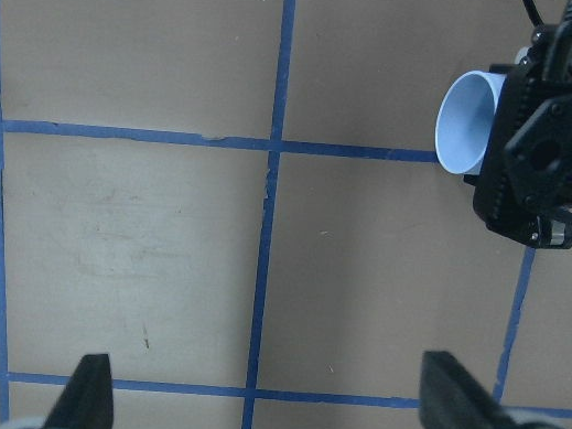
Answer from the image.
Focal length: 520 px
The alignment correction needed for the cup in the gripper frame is eighteen centimetres to the right and nine centimetres up.
